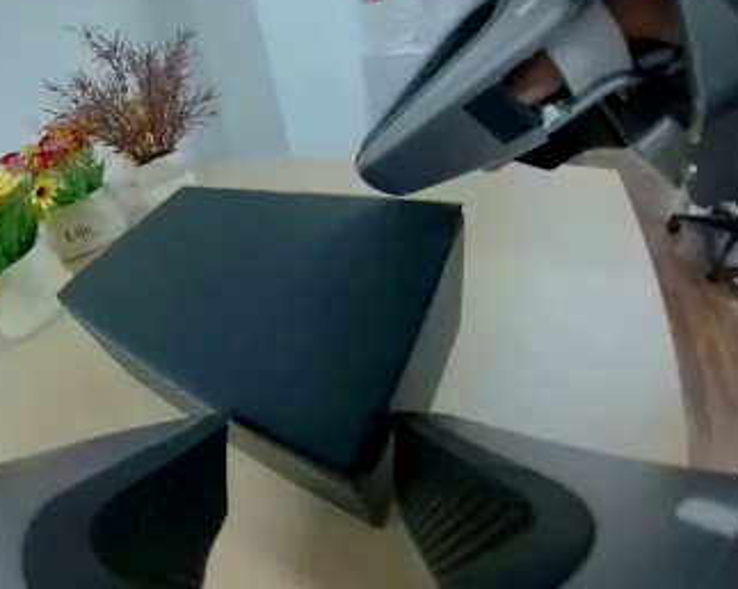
Compare the depth of the box seen at (268, 304) and the spot at (618, 386); which is closer to the camera? Answer in a sentence. Answer: Comparing the box seen at (268, 304) and the spot at (618, 386), the smaller distance from the camera belongs to the box seen at (268, 304).
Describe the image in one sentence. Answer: A gripper's two dark fingers are at a corner of a dark box on a pale table, with potted flowers to the left and another grey device held above.
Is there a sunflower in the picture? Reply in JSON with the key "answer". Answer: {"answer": "yes"}
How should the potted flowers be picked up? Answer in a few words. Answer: Gently, by the pot
